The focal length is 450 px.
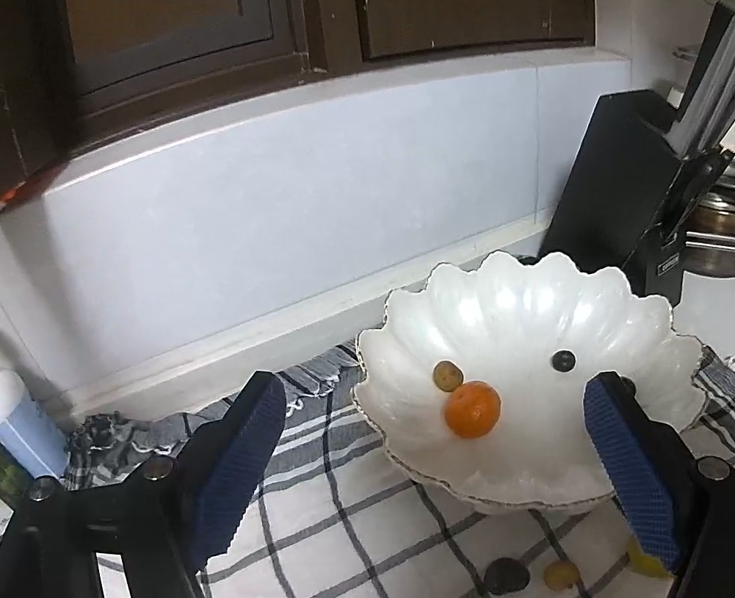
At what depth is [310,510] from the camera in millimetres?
327

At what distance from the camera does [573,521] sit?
0.277m

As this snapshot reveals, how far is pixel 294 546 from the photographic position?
0.303m

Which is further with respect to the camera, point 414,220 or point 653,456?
point 414,220

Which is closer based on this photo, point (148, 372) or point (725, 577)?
point (725, 577)

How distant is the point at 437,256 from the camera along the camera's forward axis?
49.4 centimetres

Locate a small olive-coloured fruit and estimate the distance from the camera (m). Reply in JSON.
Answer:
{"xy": [443, 373], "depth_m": 0.386}

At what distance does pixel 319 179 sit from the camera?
39.6 centimetres

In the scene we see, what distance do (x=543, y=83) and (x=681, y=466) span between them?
47.9cm

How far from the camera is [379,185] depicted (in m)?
0.423

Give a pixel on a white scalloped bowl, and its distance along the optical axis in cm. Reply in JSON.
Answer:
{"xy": [587, 301], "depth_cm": 40.8}

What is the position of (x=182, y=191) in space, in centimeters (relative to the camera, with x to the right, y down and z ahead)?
(-15.7, -8.5, 34.8)

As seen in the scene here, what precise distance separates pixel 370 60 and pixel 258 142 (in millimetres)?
162

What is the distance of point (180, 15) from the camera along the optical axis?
1.269 feet

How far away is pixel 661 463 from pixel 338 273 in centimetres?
40.1

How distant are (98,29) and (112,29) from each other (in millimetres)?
17

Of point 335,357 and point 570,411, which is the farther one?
point 335,357

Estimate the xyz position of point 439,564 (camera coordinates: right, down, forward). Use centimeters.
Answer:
(4.3, 18.7, 27.4)

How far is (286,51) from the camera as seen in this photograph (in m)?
0.446

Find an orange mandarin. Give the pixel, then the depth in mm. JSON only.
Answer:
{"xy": [473, 408], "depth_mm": 332}
